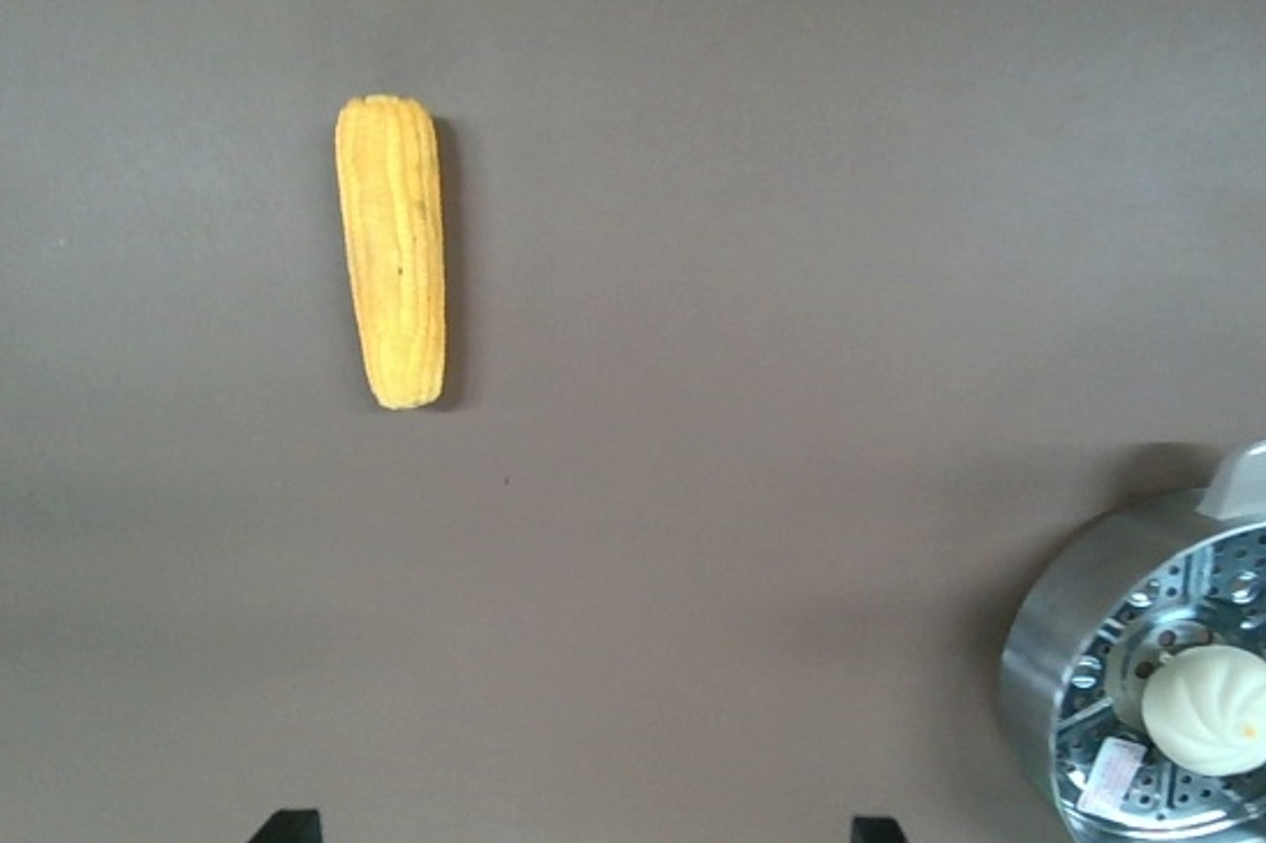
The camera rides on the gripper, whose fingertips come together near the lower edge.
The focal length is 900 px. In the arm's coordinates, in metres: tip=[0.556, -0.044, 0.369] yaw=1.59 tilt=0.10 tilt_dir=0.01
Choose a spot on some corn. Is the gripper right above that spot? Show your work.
Corn: pixel (383, 135)
Spot straight below the gripper: (629, 476)
Offset right in the image ~ -0.118 m
Offset up in the image ~ 0.181 m
Image right, in the arm's axes = (cos(yaw), sin(yaw)) = (cos(1.59), sin(1.59)) = (-0.019, 1.000)
Image up, in the arm's axes = (-sin(yaw), cos(yaw)) = (-1.000, -0.019)
Move = offset right * image right + offset up * image up = -0.118 * (-0.019, 1.000) + 0.181 * (-1.000, -0.019) = (-0.179, -0.121) m
New position = tip + move = (0.556, -0.044) + (-0.179, -0.121) = (0.377, -0.165) m
Distance to move = sqrt((-0.179)**2 + (-0.121)**2) = 0.216 m
Lined up (within 0.02 m)? 0.216 >= 0.02, so no
